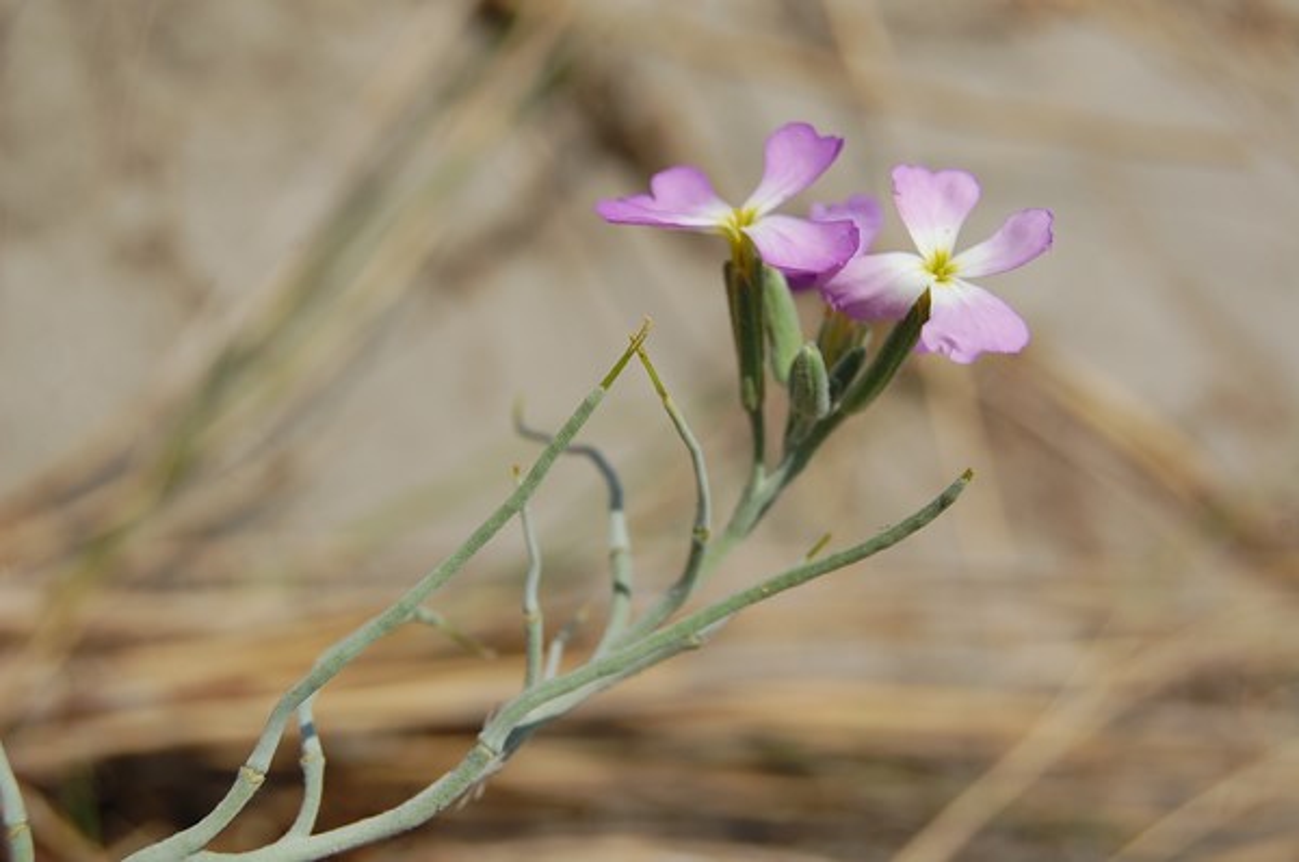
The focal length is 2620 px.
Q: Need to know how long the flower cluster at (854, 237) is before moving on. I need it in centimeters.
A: 3.4
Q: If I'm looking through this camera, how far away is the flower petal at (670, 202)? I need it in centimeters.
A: 20.9
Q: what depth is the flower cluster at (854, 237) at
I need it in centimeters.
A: 19.4
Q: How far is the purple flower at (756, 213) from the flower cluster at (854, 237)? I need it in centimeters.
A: 1.5
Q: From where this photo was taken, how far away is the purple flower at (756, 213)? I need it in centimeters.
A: 20.7
